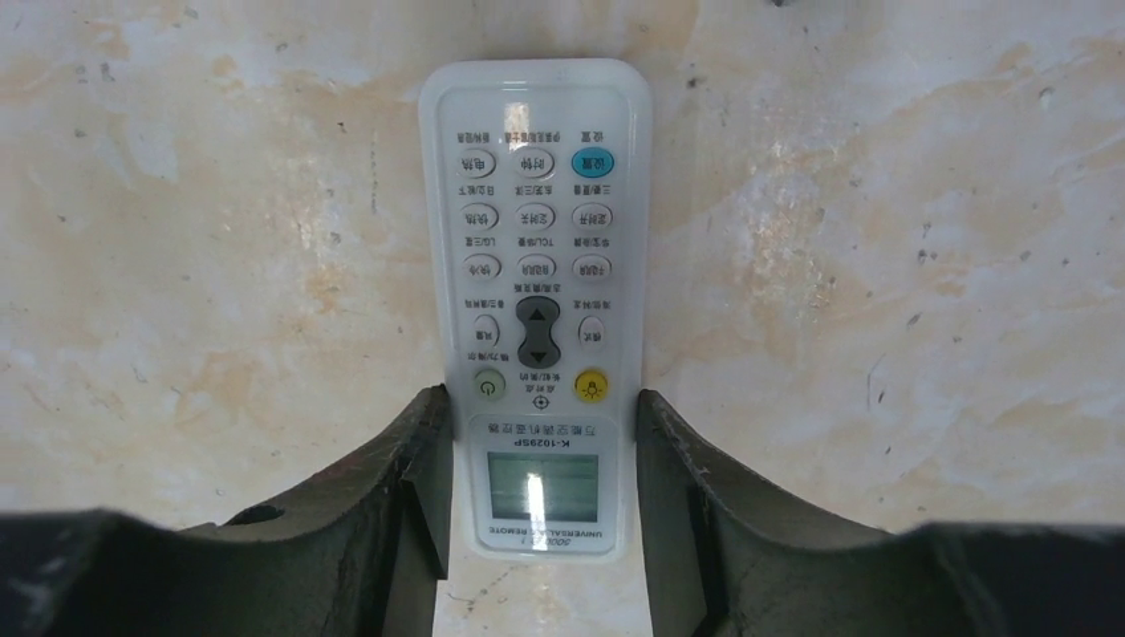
Prompt: 8 cm wide hole, the white remote control pass or not
Write 1 for yes and 0 for no.
Response: 1

Prompt: Camera-to-white remote control range? Give it in centimetres. Leave out the unit.
Response: 11.7

